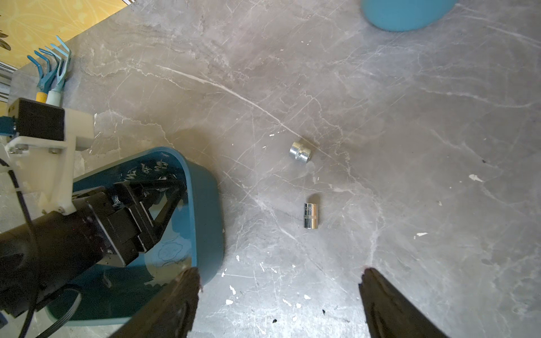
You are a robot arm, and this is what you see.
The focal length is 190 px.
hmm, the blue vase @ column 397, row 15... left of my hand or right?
right
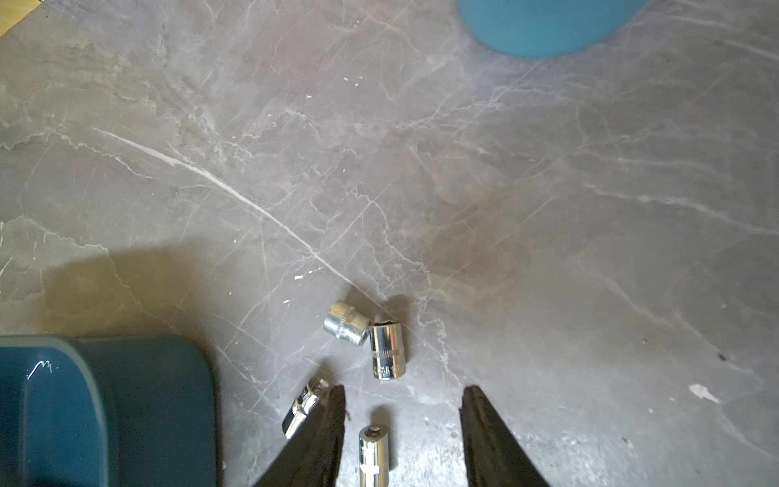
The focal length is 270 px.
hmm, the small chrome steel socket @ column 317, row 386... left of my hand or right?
left
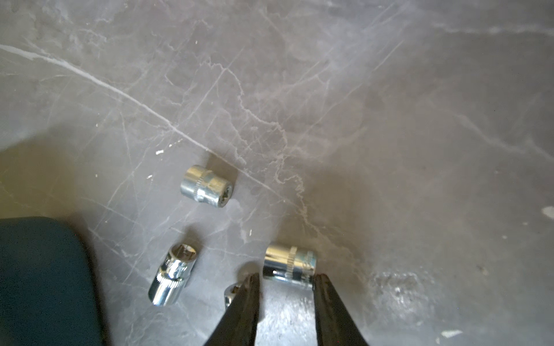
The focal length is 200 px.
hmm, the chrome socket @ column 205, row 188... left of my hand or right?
left
